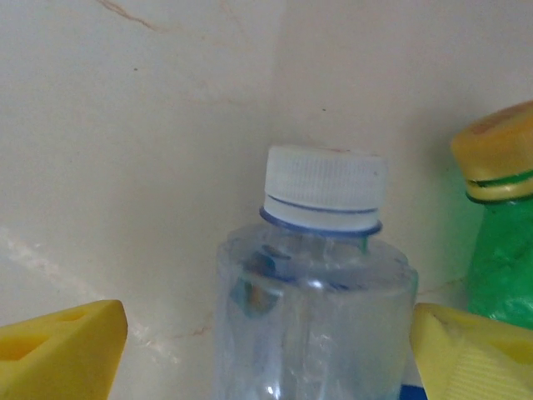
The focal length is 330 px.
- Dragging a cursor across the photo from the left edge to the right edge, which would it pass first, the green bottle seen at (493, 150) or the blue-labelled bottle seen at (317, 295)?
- the blue-labelled bottle
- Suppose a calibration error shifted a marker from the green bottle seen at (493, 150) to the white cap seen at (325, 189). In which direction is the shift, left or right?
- left
